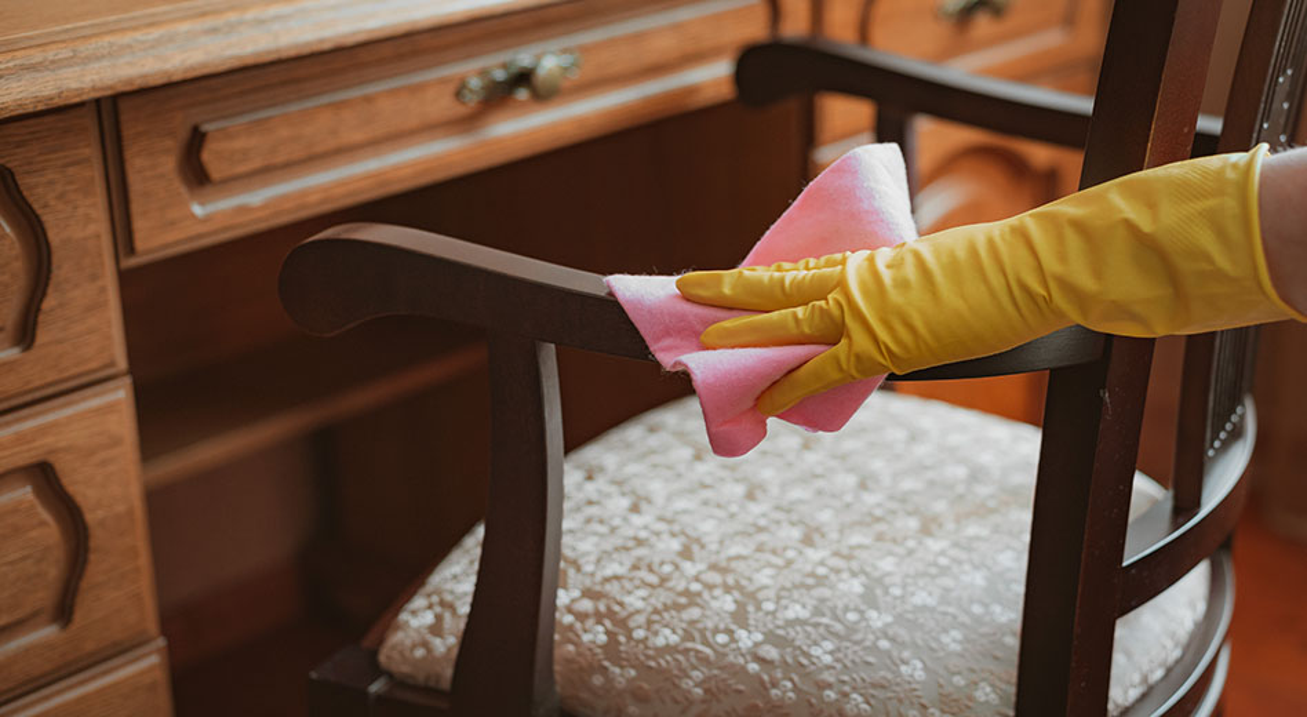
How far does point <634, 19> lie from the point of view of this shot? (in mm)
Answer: 1538 millimeters.
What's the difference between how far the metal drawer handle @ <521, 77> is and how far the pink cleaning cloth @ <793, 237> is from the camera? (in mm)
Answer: 309 millimeters.
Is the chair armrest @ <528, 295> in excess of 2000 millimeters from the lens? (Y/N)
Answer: N.
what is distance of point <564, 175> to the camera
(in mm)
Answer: 1835 millimeters.
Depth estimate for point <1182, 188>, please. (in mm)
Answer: 993 millimeters.
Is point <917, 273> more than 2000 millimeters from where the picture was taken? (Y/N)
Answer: N.
